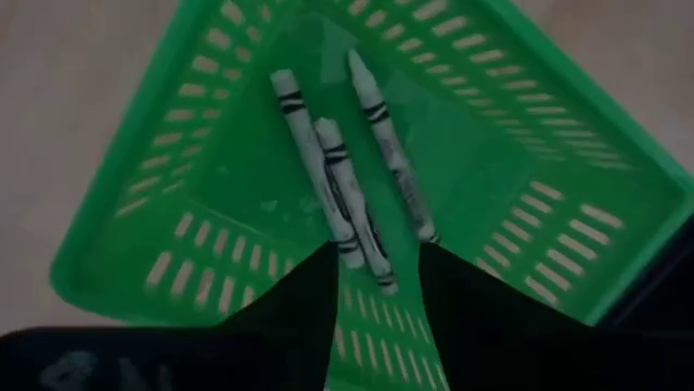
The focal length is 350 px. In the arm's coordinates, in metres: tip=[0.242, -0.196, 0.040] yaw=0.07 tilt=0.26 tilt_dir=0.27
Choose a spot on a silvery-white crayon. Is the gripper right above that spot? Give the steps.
Silvery-white crayon: at (285, 85)
Where the gripper would land: (352, 221)
Offset right in the image ≈ -0.023 m
Offset up in the image ≈ 0.053 m
Image right, in the arm's axes = (cos(yaw), sin(yaw)) = (cos(0.07), sin(0.07)) = (0.998, 0.070)
Image up, in the arm's axes = (-sin(yaw), cos(yaw)) = (-0.070, 0.998)
Move = offset right × image right + offset up × image up = -0.023 × (0.998, 0.070) + 0.053 × (-0.070, 0.998) = (-0.027, 0.051) m
Target = tip + move = (0.242, -0.196) + (-0.027, 0.051) = (0.215, -0.145) m
Length of the move = √((-0.027)² + 0.051²) = 0.058 m
Lined up (within 0.02 m)? 0.058 ≥ 0.02, so no
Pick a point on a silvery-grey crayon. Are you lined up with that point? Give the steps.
Silvery-grey crayon: at (338, 161)
Where the gripper would land: (352, 221)
Offset right in the image ≈ -0.005 m
Offset up in the image ≈ 0.024 m
Image right, in the arm's axes = (cos(yaw), sin(yaw)) = (cos(0.07), sin(0.07)) = (0.998, 0.070)
Image up, in the arm's axes = (-sin(yaw), cos(yaw)) = (-0.070, 0.998)
Move = offset right × image right + offset up × image up = -0.005 × (0.998, 0.070) + 0.024 × (-0.070, 0.998) = (-0.007, 0.024) m
Target = tip + move = (0.242, -0.196) + (-0.007, 0.024) = (0.235, -0.172) m
Length of the move = √((-0.007)² + 0.024²) = 0.025 m
Lined up (within 0.02 m)? 0.025 ≥ 0.02, so no
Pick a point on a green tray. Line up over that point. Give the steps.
Green tray: at (557, 193)
Where the gripper would land: (352, 221)
Offset right in the image ≈ 0.080 m
Offset up in the image ≈ 0.010 m
Image right, in the arm's axes = (cos(yaw), sin(yaw)) = (cos(0.07), sin(0.07)) = (0.998, 0.070)
Image up, in the arm's axes = (-sin(yaw), cos(yaw)) = (-0.070, 0.998)
Move = offset right × image right + offset up × image up = 0.080 × (0.998, 0.070) + 0.010 × (-0.070, 0.998) = (0.079, 0.016) m
Target = tip + move = (0.242, -0.196) + (0.079, 0.016) = (0.321, -0.180) m
Length of the move = √(0.079² + 0.016²) = 0.081 m
Lined up to begin with (within 0.02 m)? 0.081 ≥ 0.02, so no
